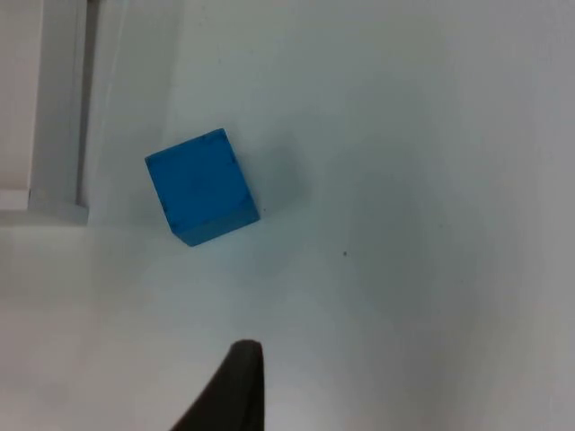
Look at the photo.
how far away is point (135, 410) from the blue block seen at (200, 185)
[1] 14.5 cm [2] 10.0 cm [3] 21.1 cm
-> [1]
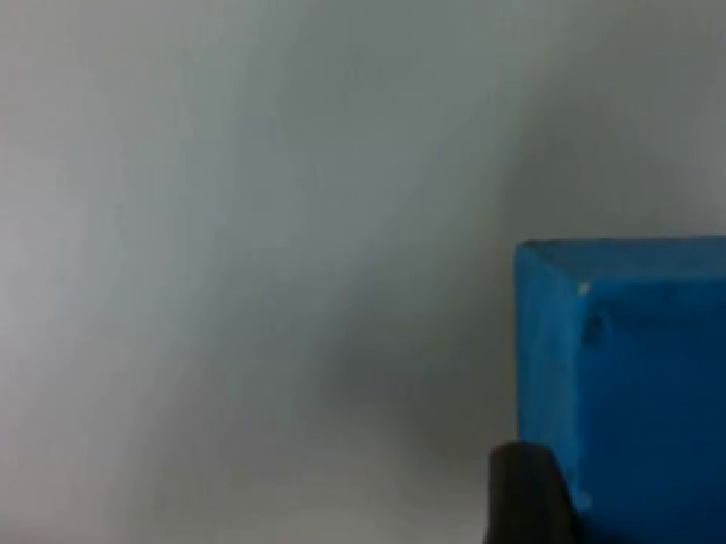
how far away is point (313, 445) from the blue block seen at (719, 390)
[1] 41.6 cm [2] 19.0 cm [3] 8.7 cm
-> [3]
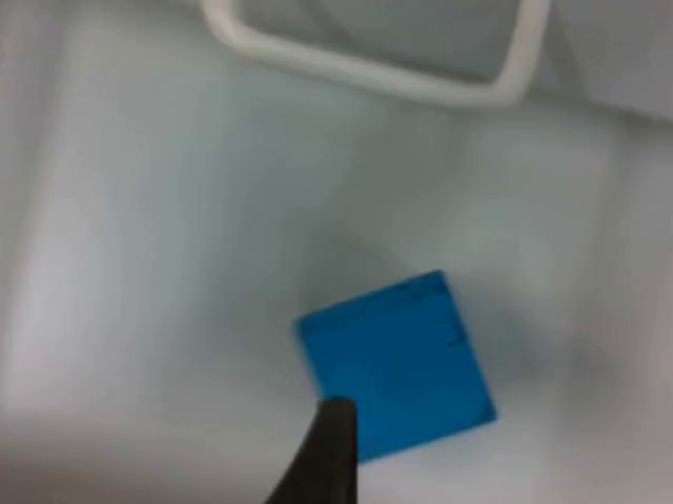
how far away is point (625, 398) from point (467, 361)
[1] 4.5 cm [2] 46.2 cm [3] 21.2 cm [4] 9.7 cm
-> [4]
